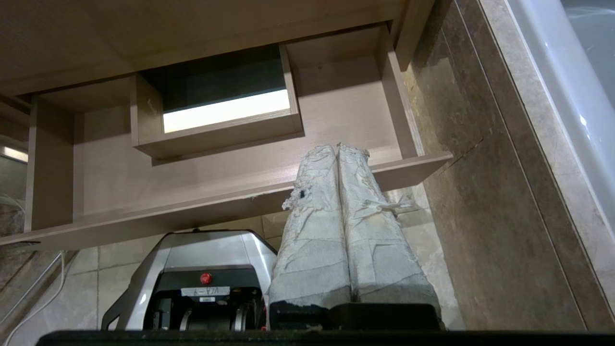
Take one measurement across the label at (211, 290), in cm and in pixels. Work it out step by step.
Real span: about 12.3 cm
Opposite edges: (181, 292), (229, 290)
Span in the image = sqrt((229 - 181)^2 + (292 - 290)^2) = 48 px
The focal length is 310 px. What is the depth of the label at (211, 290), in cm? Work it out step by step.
Distance = focal length * real span / span in the image = 310 * 12.3 / 48 = 79.4 cm
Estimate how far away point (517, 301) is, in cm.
60.7
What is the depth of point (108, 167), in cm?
84.1
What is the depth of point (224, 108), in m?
0.908
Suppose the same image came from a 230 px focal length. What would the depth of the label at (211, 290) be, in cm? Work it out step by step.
Distance = focal length * real span / span in the image = 230 * 12.3 / 48 = 58.9 cm
